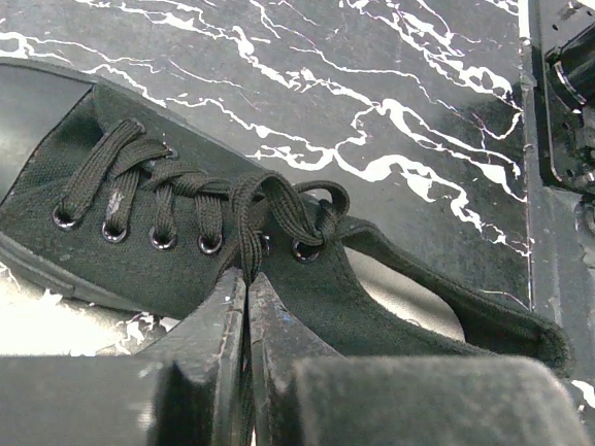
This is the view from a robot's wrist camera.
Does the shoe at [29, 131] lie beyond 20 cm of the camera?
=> no
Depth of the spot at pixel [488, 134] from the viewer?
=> 31 cm
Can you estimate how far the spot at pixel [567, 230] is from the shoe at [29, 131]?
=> 31 cm
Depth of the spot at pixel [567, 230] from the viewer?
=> 30 cm
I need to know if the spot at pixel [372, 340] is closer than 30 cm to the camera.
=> yes
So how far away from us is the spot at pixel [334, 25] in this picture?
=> 29 cm
